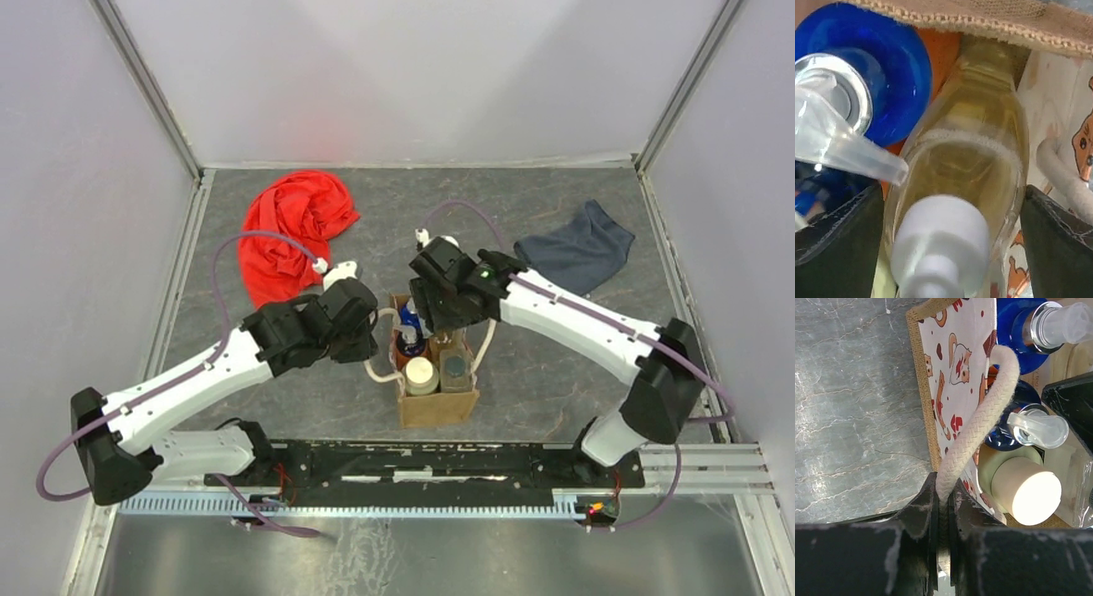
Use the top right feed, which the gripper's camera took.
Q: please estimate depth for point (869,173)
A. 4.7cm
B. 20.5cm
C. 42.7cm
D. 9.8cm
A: D.
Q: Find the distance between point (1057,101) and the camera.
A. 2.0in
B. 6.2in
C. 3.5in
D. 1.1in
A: B.
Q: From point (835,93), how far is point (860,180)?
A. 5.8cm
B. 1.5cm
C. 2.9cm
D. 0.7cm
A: A.
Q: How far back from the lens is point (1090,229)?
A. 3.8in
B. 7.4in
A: A.
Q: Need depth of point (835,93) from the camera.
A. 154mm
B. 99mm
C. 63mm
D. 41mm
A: B.
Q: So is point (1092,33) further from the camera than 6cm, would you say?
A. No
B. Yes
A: B.
